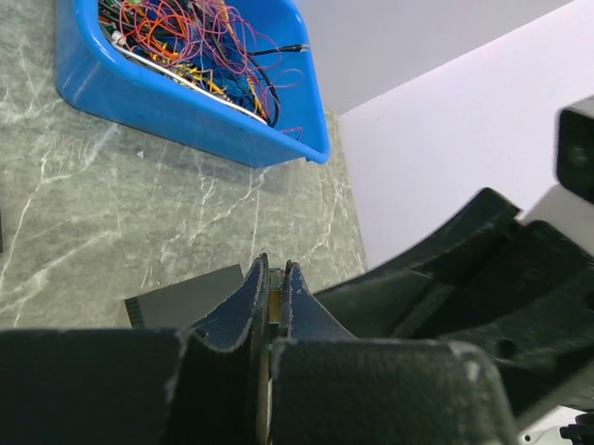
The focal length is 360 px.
**Question:** how far away is the surface at x=89, y=120 from the camera in this shot
Roughly is fine.
**Answer:** The photo places the surface at x=89, y=120 at a depth of 40 cm.

**Question:** Along the viewing direction, how far away is the surface at x=347, y=150? Roughly is fine.
**Answer:** Along the camera's viewing axis, the surface at x=347, y=150 is 99 cm out.

**Question:** Depth reading at the surface at x=526, y=249? Roughly is fine.
**Answer:** The photo places the surface at x=526, y=249 at a depth of 16 cm.

**Question:** The surface at x=314, y=182 or the surface at x=416, y=273, which one's closer?
**Answer:** Between the surface at x=416, y=273 and the surface at x=314, y=182, the one that comes first in depth is the surface at x=416, y=273.

**Question:** Give me the depth of the surface at x=302, y=187. Roughly is fine.
**Answer:** Relative to the camera, the surface at x=302, y=187 sits at a depth of 74 cm.

**Question:** How far back from the lens is the surface at x=414, y=39? Roughly is fine.
**Answer:** Looking through the camera, the surface at x=414, y=39 is about 77 cm away.

**Question:** Any idea how far the surface at x=89, y=120 is from the surface at x=414, y=39? Roughly is fine.
**Answer:** distance from the surface at x=89, y=120 to the surface at x=414, y=39 is roughly 67 cm

